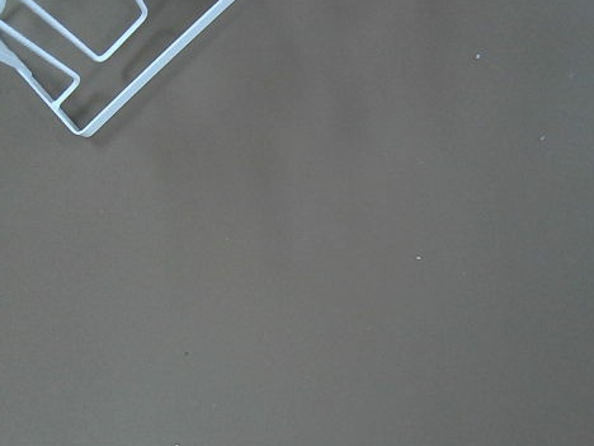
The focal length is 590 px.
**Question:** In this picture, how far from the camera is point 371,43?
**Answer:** Looks like 38.0 centimeters.

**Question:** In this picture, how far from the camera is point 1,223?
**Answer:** Looks like 39.3 centimeters.

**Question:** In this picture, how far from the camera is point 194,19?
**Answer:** Looks like 38.4 centimeters.

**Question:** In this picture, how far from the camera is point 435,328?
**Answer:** Looks like 38.2 centimeters.

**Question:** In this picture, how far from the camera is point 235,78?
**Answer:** Looks like 38.4 centimeters.

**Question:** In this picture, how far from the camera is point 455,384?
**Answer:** Looks like 38.2 centimeters.

